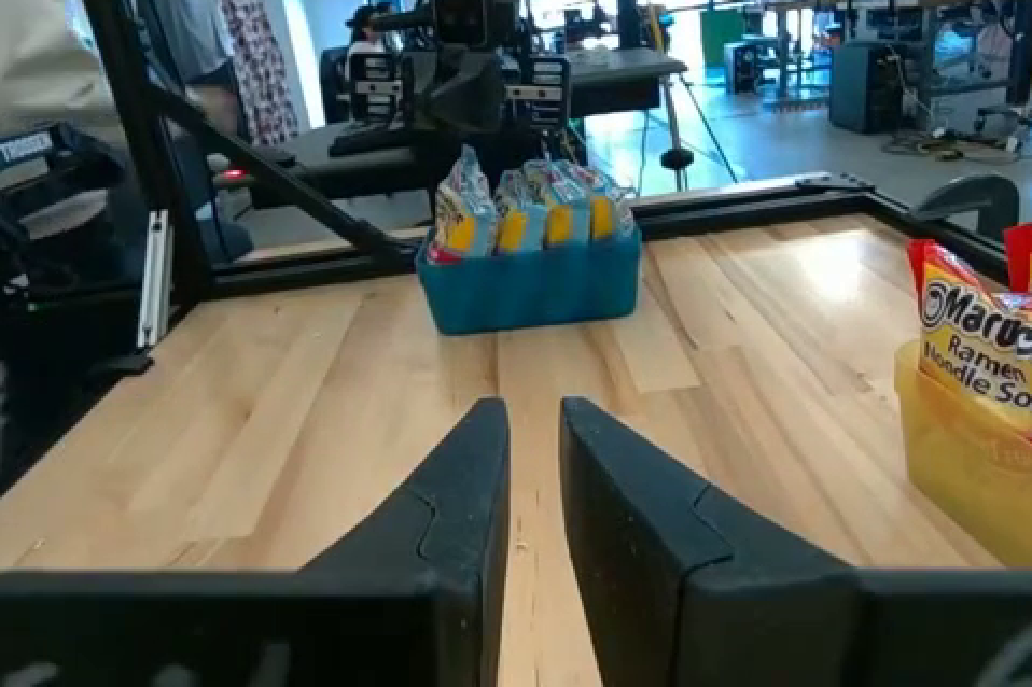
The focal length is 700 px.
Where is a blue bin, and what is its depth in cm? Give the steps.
Position in the image: (572, 285)
Edge pixels: (425, 293), (637, 275)
Size in pixels = √((637 - 425)² + (293 - 275)²) = 213 px
Real size ≈ 17.1 cm
Distance from the camera = focal length · real size / size in pixels = 700 · 17.1 / 213 = 56.2 cm
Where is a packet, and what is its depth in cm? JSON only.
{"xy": [466, 214], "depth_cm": 54.4}
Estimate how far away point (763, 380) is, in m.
0.453
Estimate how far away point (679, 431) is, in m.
0.415
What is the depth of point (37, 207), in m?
0.774
